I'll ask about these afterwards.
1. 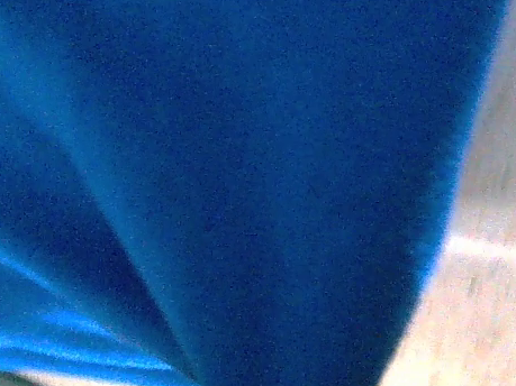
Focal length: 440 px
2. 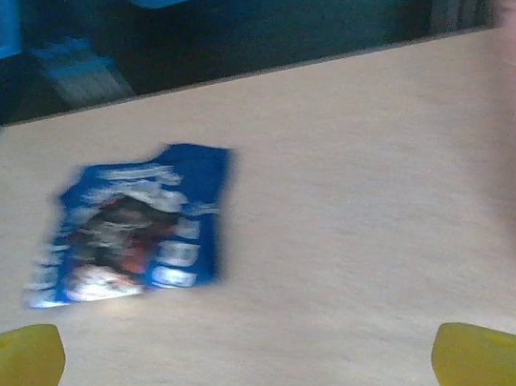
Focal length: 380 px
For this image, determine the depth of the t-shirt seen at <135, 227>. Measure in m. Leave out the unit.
0.422
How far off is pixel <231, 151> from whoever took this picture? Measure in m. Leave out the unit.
0.500
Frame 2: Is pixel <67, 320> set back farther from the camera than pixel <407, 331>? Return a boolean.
True
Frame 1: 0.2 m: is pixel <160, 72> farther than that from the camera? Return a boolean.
False
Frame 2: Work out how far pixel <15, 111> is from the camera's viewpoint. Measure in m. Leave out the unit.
0.719
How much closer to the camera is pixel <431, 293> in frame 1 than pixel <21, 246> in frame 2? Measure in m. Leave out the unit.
0.404
